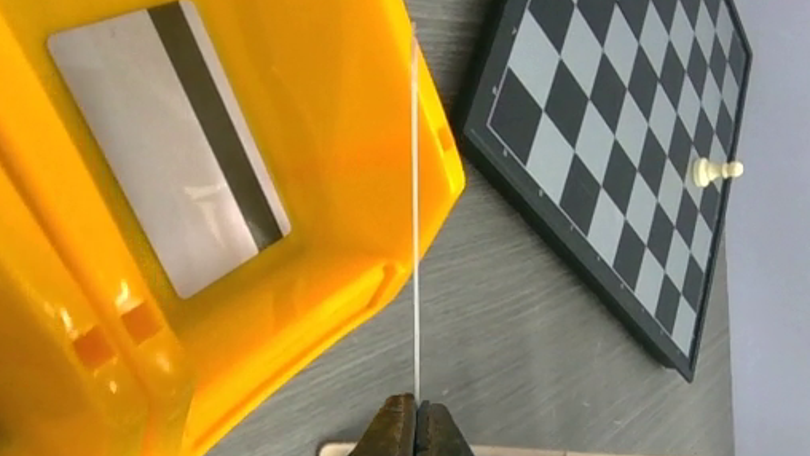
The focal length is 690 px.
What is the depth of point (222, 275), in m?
0.235
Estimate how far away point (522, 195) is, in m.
0.344
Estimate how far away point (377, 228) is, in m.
0.237
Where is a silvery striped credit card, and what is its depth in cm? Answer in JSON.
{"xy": [171, 165], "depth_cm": 22.0}
